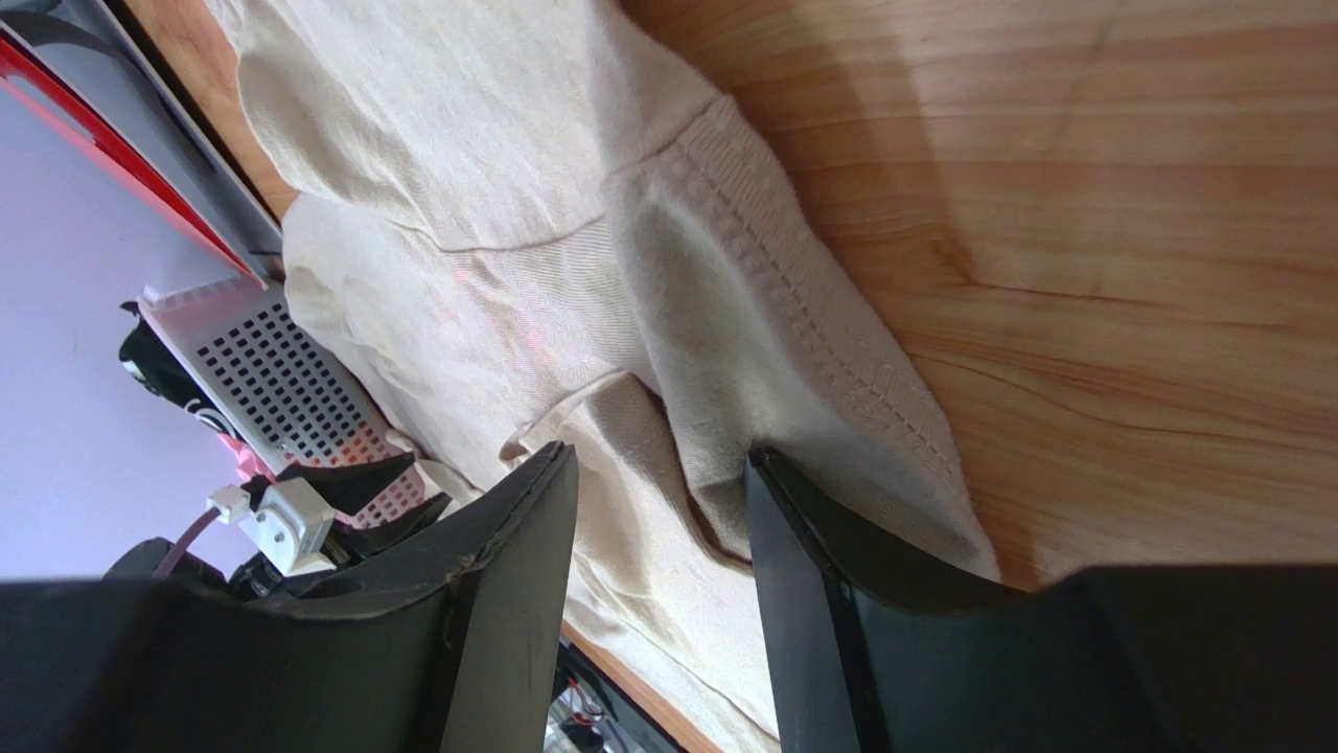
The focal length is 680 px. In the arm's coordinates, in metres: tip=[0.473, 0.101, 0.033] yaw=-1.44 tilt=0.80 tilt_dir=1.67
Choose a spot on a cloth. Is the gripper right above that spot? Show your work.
Cloth: pixel (569, 283)
Where the gripper would land: (705, 413)
Offset right in the image: about -0.045 m
Offset up in the image: about 0.012 m
Image right, in the arm's axes = (cos(yaw), sin(yaw)) = (cos(-1.44), sin(-1.44)) = (0.130, -0.991)
Image up, in the arm's axes = (-sin(yaw), cos(yaw)) = (0.991, 0.130)
Move = offset right * image right + offset up * image up = -0.045 * (0.130, -0.991) + 0.012 * (0.991, 0.130) = (0.006, 0.046) m
Target = tip + move = (0.473, 0.101) + (0.006, 0.046) = (0.479, 0.147) m
Distance to move = sqrt(0.006^2 + 0.046^2) = 0.046 m
Lined up (within 0.02 m)? 0.046 >= 0.02, so no
